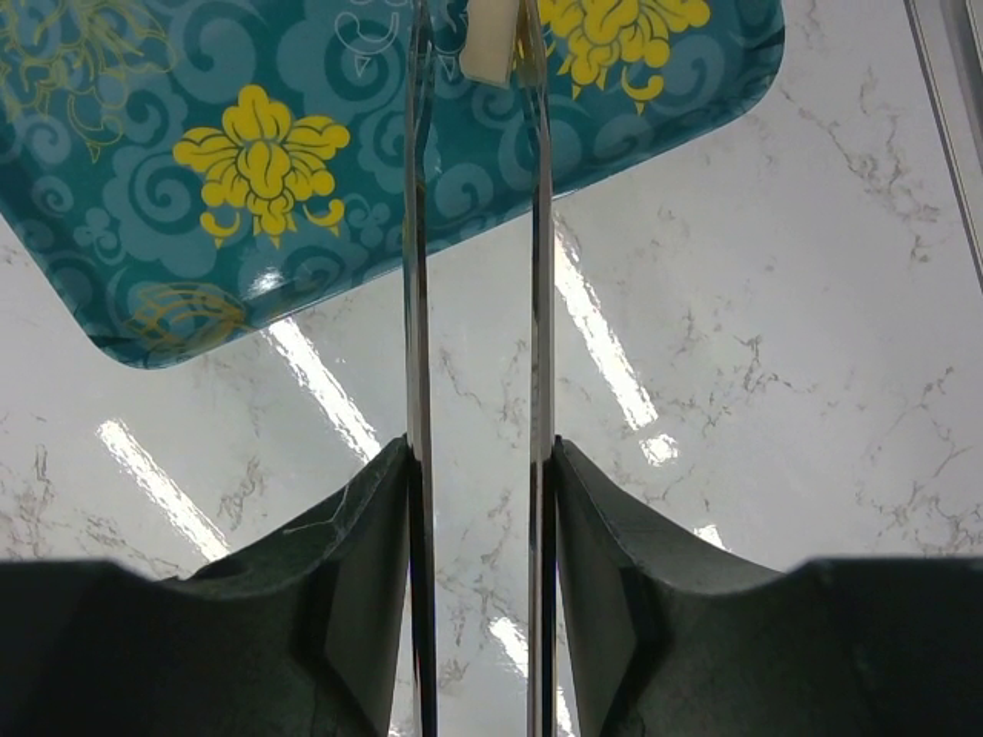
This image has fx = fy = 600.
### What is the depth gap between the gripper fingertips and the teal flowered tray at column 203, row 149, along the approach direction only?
116 mm

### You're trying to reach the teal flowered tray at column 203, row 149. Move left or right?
left

